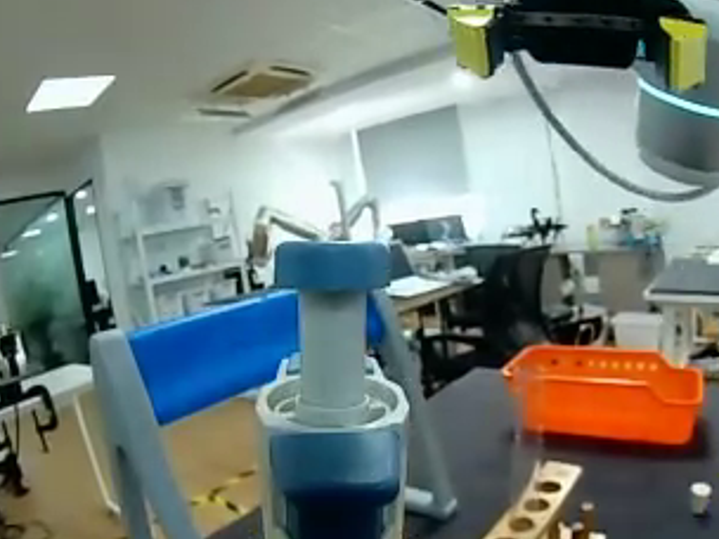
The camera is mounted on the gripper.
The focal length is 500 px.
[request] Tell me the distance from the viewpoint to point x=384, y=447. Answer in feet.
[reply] 0.3 ft
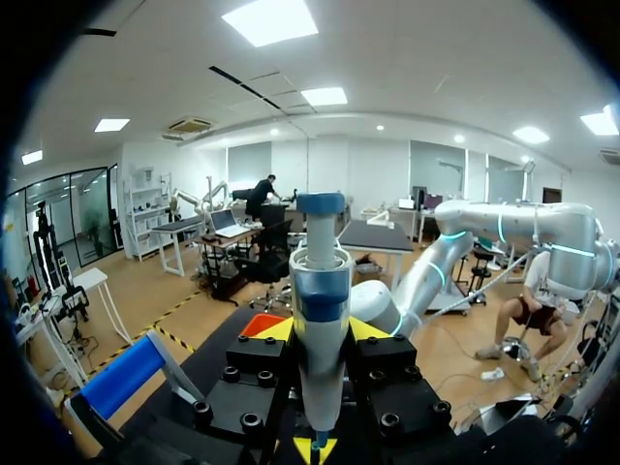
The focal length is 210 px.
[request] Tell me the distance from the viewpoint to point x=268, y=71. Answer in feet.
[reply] 5.5 ft
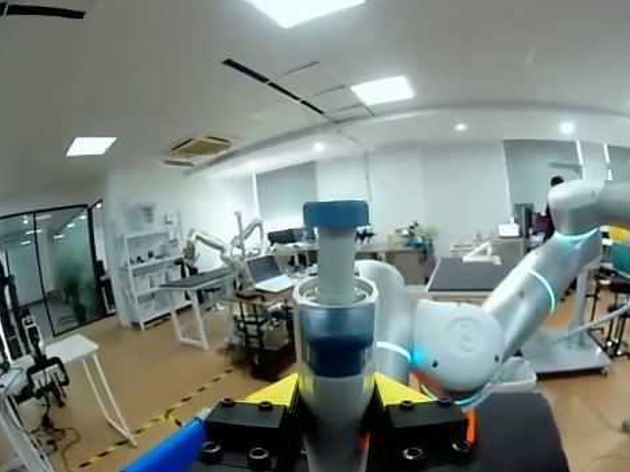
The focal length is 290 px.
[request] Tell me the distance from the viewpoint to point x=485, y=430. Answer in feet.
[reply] 1.4 ft
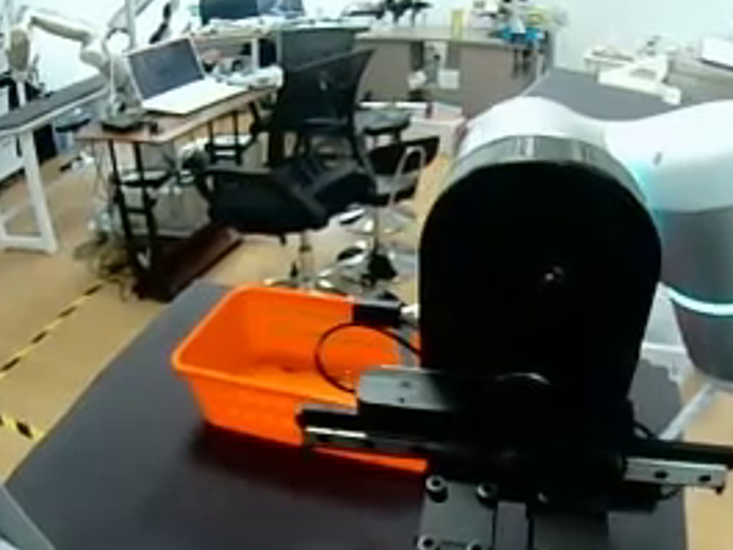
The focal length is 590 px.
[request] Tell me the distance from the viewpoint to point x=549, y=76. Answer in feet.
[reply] 7.9 ft
